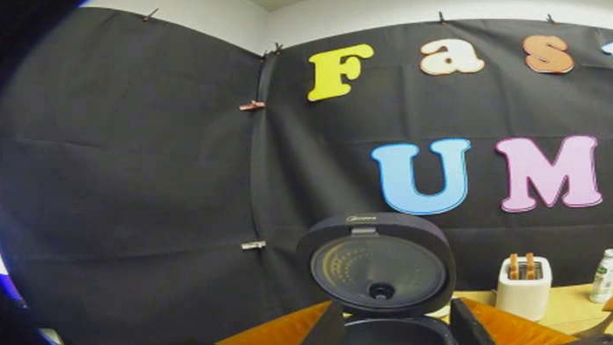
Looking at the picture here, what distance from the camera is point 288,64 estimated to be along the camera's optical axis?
1.223 meters

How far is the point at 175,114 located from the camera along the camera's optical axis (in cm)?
94.4

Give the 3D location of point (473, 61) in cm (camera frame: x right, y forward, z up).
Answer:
(55.7, 78.9, 47.5)

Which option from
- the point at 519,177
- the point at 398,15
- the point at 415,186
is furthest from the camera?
the point at 398,15

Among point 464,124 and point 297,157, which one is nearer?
point 464,124

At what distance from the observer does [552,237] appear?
0.598 metres

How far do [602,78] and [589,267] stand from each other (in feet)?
2.532

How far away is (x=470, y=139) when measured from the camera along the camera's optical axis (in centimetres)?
78.4

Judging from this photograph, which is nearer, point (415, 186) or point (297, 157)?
point (415, 186)

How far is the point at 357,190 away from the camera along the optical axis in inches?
39.37

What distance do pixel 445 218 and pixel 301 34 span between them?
1337 millimetres

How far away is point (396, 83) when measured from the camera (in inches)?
37.21

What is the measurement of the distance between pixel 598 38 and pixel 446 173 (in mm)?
896

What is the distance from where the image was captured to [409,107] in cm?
91.0

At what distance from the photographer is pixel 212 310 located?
93.3cm

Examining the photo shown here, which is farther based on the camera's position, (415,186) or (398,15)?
(398,15)

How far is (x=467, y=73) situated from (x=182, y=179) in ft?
3.599

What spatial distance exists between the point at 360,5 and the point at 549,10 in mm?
939

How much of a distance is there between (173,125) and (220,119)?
222 mm

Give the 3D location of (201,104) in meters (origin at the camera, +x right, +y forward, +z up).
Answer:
(-0.434, 1.034, 0.305)

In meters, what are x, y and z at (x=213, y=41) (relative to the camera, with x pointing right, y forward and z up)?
(-0.460, 1.065, 0.645)

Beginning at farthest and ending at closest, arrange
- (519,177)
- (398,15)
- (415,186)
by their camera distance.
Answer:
(398,15) > (415,186) > (519,177)

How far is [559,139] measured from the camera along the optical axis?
0.605m
